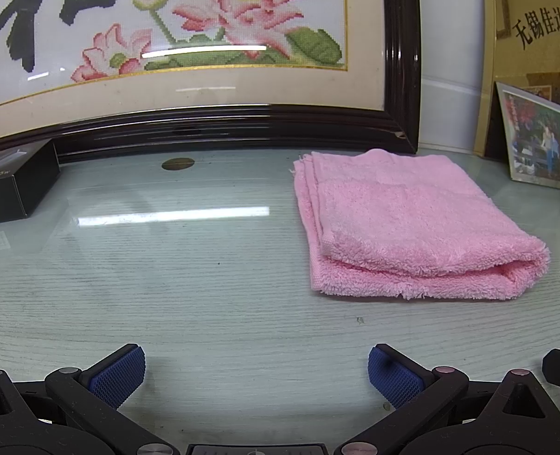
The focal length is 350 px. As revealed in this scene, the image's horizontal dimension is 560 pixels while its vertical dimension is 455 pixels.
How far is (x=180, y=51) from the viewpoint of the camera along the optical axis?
0.337m

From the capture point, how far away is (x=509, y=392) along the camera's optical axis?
71 mm

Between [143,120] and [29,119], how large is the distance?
0.159 meters

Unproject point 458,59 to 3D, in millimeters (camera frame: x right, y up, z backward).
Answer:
(258, 249, -410)

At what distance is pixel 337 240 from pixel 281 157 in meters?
0.203

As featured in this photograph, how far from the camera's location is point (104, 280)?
19.5cm

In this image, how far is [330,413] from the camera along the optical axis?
132 mm

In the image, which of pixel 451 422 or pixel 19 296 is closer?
pixel 451 422

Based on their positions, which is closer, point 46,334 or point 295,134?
point 46,334

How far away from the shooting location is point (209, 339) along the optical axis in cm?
16.3

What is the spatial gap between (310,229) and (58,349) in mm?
164

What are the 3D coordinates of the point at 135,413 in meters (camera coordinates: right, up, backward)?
(-0.062, -0.079, -0.124)

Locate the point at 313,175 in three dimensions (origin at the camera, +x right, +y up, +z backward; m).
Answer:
(0.027, 0.042, -0.275)

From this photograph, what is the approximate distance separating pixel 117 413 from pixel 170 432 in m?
0.068

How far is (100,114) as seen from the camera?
1.142 feet

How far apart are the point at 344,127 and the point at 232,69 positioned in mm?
138

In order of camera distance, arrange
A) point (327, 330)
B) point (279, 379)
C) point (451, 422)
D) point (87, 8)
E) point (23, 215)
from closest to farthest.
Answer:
point (451, 422) < point (279, 379) < point (327, 330) < point (23, 215) < point (87, 8)

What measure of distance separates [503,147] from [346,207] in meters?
0.358

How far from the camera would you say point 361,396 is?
13.9cm

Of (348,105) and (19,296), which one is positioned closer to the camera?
(19,296)

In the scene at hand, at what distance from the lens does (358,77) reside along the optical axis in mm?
362

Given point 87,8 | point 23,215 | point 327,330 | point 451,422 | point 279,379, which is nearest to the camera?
point 451,422

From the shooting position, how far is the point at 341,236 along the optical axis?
177mm
